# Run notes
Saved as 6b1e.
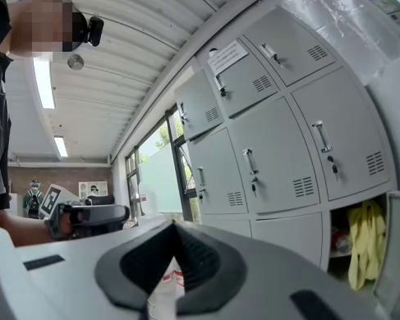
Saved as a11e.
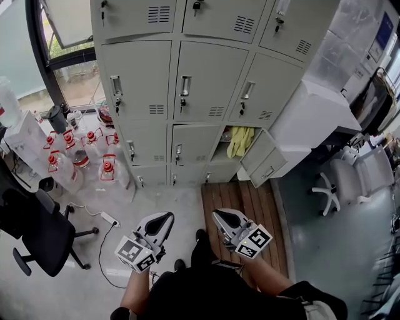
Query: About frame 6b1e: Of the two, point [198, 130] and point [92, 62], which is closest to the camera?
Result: point [198, 130]
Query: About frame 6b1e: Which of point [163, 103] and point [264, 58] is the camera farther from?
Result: point [163, 103]
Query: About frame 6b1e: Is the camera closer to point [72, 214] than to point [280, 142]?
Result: Yes
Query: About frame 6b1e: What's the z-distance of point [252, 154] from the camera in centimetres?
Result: 52.5
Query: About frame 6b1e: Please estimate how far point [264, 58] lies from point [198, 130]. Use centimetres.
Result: 50.1
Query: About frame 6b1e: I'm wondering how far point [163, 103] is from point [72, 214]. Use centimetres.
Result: 218.5
